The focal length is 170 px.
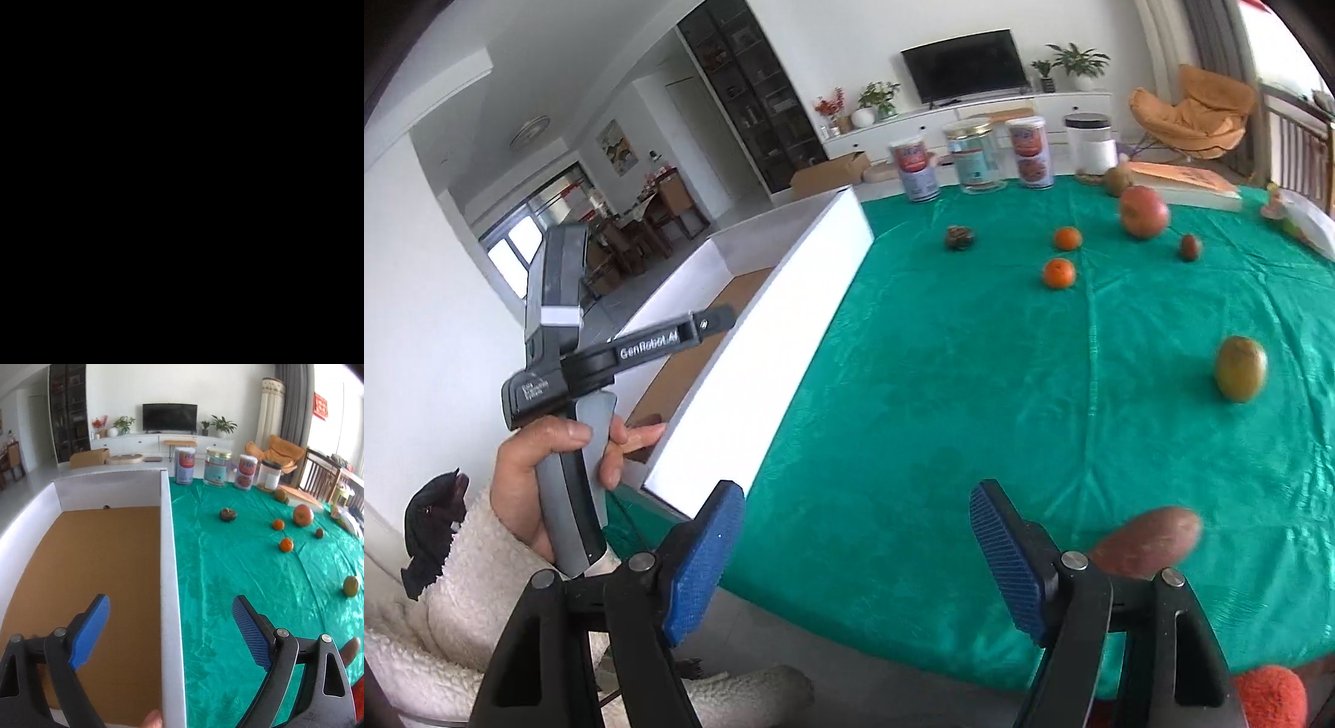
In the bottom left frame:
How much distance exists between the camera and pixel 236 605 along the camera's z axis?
109 millimetres

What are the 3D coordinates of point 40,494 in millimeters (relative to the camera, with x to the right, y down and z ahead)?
(-310, -117, 276)

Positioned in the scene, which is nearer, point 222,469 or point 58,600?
point 58,600

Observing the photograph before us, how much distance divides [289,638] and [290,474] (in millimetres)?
2857

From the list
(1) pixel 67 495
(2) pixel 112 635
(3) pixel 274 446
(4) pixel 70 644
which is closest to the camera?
(4) pixel 70 644

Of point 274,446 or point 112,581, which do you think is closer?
point 112,581

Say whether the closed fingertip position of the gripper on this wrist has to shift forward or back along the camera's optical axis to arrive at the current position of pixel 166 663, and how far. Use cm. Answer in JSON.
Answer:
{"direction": "back", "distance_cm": 2.9}

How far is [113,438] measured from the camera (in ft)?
7.337

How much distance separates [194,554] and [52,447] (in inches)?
189.51

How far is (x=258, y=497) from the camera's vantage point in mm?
532

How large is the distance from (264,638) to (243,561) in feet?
0.834

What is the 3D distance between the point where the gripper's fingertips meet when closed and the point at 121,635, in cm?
12.0

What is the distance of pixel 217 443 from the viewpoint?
2385 millimetres

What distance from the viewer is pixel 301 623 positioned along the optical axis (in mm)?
215

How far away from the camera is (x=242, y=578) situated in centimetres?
28.2

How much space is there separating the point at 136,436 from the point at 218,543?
8.792 feet

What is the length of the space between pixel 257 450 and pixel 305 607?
7.135 ft

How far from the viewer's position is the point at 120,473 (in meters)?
0.340

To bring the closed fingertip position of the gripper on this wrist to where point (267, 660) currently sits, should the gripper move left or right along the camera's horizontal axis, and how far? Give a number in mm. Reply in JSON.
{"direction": "right", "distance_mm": 50}

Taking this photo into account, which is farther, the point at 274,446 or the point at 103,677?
the point at 274,446

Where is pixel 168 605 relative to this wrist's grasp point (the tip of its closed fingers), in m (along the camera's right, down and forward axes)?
(-0.002, 0.011, 0.005)

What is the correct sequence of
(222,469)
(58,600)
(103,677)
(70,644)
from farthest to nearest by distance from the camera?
1. (222,469)
2. (58,600)
3. (103,677)
4. (70,644)

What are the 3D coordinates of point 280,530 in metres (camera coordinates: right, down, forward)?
(0.259, -0.041, 0.397)

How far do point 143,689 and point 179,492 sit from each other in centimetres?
47.3

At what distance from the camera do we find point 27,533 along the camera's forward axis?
0.805 ft

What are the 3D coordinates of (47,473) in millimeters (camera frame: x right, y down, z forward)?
(-2457, -1374, 2257)

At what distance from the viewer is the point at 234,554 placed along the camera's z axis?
0.323 metres
